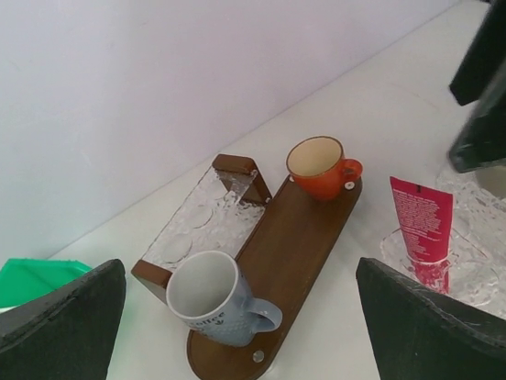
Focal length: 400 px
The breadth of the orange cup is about 7.0 centimetres.
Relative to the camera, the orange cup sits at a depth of 44.1 centimetres.
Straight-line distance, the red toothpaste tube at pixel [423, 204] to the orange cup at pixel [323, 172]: 17.3 centimetres.
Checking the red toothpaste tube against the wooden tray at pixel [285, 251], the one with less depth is the red toothpaste tube.
